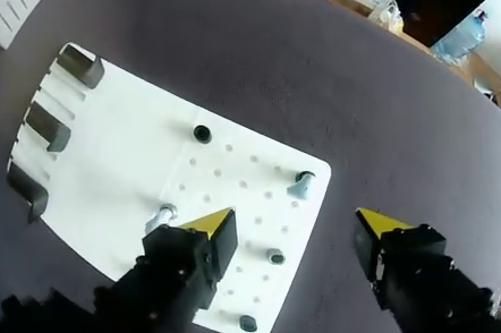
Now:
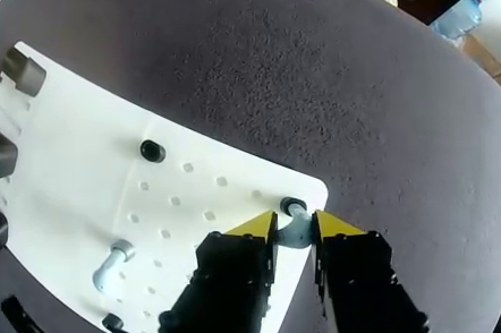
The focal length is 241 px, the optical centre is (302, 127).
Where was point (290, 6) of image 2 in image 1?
[305, 31]
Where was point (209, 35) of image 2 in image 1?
[243, 52]
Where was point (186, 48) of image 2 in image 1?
[225, 61]
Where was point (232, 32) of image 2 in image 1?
[261, 50]
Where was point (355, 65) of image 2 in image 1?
[355, 78]
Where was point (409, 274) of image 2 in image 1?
hidden
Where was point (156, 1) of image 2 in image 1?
[199, 22]
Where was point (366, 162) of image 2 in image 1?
[363, 153]
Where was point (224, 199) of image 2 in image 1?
[254, 172]
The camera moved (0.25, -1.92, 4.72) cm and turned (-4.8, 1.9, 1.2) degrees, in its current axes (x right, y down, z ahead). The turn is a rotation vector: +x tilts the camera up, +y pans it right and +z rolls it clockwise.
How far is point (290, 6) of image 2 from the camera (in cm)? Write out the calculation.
Same point in image 1: (305, 31)
Lens distortion: too large to triangulate
Depth by eye ≈ 16.6 cm
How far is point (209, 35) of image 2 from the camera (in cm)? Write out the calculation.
Same point in image 1: (243, 52)
Lens distortion: too large to triangulate
Depth by eye ≈ 14.3 cm
